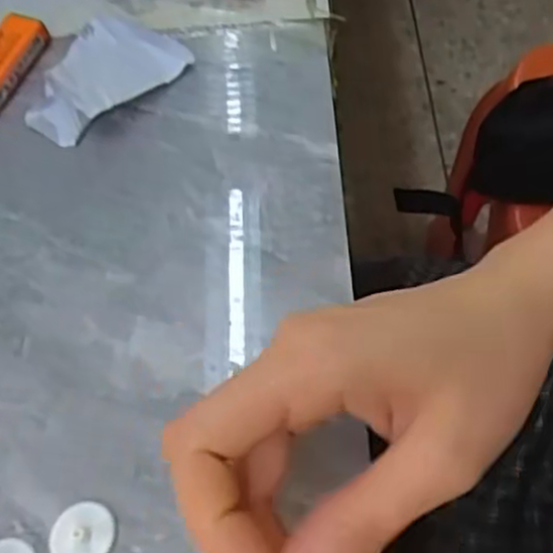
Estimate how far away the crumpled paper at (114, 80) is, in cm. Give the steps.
Edge pixels: (27, 126), (165, 35)
Actual size ≈ 8.0 cm
Size in the image = √((165 − 27)² + (126 − 35)²) = 165 px
Focal length ≈ 730 px
Depth = focal length × actual size ÷ size in the image = 730 × 8.0 ÷ 165 = 35.4 cm
